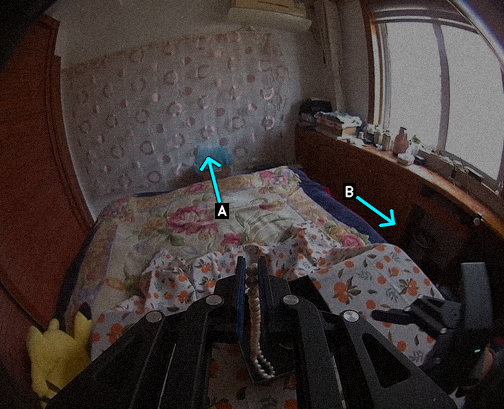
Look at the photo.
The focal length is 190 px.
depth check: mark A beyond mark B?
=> Yes.
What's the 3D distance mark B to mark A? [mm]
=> 1751mm.
